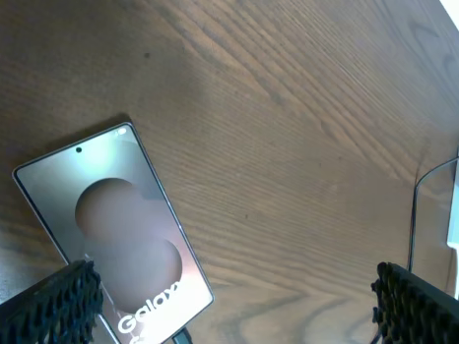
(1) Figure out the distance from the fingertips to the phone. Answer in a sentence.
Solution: The phone is located 6.0 inches from the end effector's fingertips.
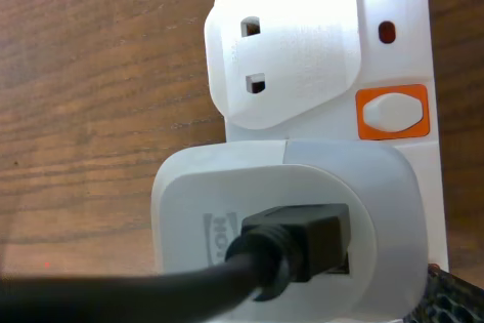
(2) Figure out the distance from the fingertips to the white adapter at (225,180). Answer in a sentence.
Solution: The white adapter at (225,180) is located 1.5 inches from the end effector's fingertips.
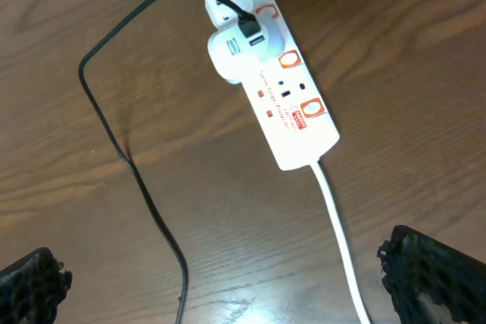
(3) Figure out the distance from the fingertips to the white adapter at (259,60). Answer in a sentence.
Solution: The white adapter at (259,60) is located 9.4 inches from the end effector's fingertips.
